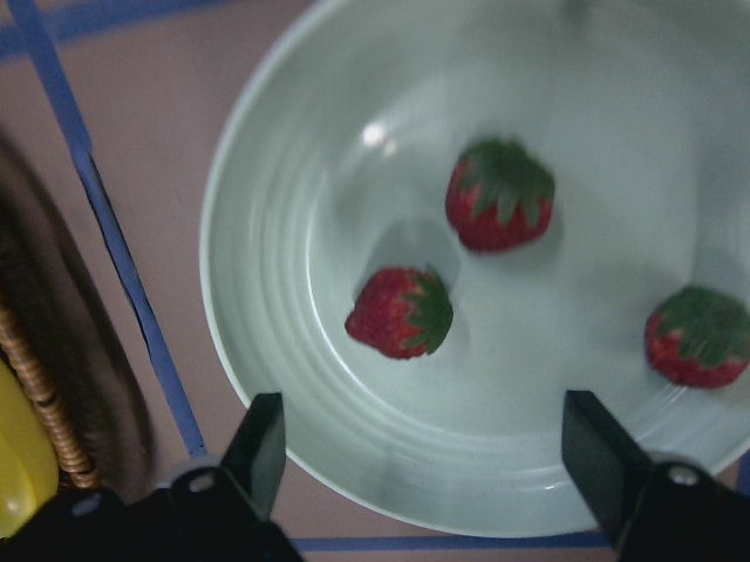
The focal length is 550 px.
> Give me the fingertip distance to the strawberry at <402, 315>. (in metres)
Approximately 0.034 metres.
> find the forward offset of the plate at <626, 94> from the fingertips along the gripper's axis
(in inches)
Approximately 0.6 inches.
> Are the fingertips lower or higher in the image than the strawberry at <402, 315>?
Lower.
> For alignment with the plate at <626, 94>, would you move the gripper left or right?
Right.
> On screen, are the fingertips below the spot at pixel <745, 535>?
No.
